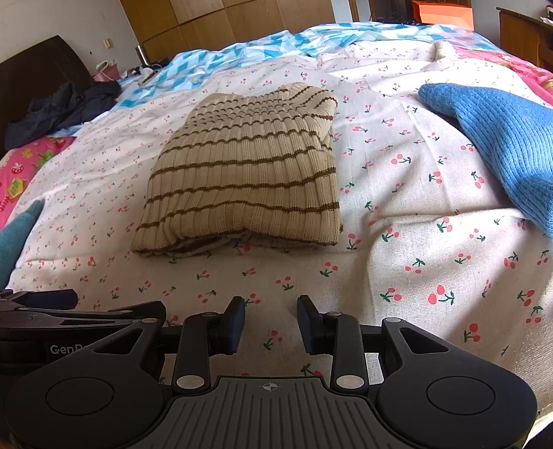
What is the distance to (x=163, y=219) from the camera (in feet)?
0.72

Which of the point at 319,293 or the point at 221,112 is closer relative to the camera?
the point at 319,293

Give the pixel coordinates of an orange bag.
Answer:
(442, 12)

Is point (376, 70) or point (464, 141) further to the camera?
point (376, 70)

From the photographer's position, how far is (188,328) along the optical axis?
79mm

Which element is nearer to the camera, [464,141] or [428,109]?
[464,141]

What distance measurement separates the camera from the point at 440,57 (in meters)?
0.37

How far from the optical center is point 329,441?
3.8 centimetres

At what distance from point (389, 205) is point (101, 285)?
27.6cm

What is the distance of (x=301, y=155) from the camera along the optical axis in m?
0.21

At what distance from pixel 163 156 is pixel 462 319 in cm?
29.2

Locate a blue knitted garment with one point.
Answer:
(504, 149)

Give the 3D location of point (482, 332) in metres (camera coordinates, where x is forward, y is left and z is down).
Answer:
(0.124, -0.130, 0.066)

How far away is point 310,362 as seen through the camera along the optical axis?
144mm

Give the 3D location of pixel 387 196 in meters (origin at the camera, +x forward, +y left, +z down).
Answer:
(0.220, -0.095, -0.025)

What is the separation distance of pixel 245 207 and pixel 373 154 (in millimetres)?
145

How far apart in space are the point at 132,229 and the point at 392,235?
25.2 centimetres

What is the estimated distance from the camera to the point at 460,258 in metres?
0.15

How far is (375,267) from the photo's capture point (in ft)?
0.55
